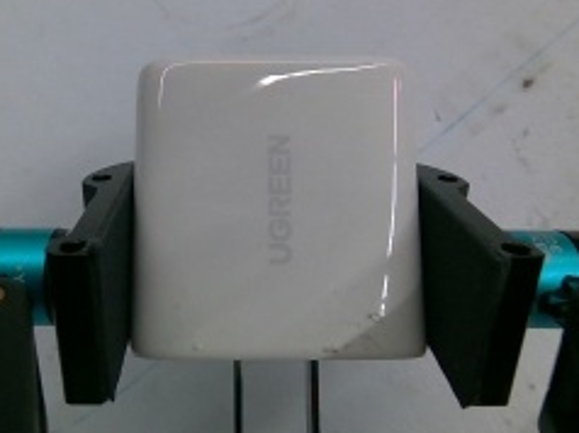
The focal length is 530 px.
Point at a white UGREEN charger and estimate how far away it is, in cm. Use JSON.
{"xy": [280, 263], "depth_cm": 8.9}
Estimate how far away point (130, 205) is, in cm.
9.5
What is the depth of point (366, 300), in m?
0.089
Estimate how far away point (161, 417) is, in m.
0.134
